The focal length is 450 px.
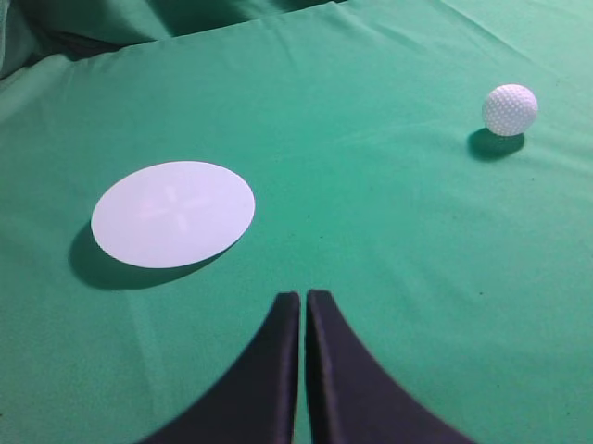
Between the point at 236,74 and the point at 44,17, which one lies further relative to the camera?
the point at 44,17

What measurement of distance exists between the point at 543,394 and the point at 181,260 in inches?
8.66

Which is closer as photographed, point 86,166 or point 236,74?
point 86,166

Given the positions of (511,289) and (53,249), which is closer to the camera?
(511,289)

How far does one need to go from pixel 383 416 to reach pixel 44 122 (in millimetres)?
537

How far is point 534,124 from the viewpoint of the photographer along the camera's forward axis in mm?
377

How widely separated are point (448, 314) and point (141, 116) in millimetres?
376

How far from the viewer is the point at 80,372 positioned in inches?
10.20

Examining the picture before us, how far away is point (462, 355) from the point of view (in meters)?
0.235

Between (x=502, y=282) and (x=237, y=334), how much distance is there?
156 millimetres

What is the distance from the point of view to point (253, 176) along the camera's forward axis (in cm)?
37.9

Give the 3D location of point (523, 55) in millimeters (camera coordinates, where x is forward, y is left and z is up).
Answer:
(471, -233, 155)

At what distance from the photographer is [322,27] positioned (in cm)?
61.2

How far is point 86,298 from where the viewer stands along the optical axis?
0.300m

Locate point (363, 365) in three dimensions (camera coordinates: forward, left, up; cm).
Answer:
(8.2, -1.2, -2.9)

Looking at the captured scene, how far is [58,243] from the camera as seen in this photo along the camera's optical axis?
0.345m

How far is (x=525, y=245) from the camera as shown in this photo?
28.4 cm

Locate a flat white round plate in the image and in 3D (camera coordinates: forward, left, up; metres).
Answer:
(173,213), at (0.342, 0.092, -0.005)
